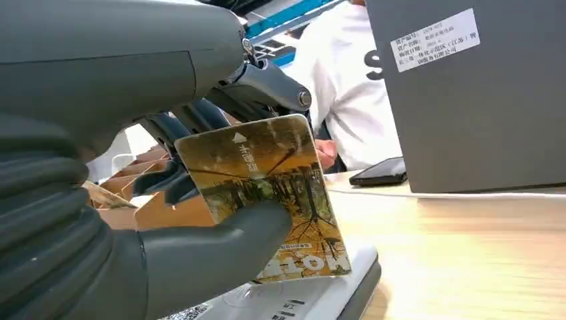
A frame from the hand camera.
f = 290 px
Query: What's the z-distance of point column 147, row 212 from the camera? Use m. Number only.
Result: 0.237
